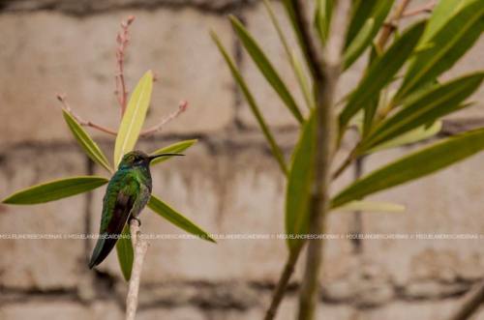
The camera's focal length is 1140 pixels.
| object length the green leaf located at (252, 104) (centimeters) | 10.2 |
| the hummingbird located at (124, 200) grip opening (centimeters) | 2.9 |
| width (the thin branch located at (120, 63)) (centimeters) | 0.6 |
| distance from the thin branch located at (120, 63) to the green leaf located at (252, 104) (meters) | 0.166 |
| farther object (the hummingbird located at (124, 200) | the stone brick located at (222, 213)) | stone brick |
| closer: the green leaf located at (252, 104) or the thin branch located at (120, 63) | green leaf |
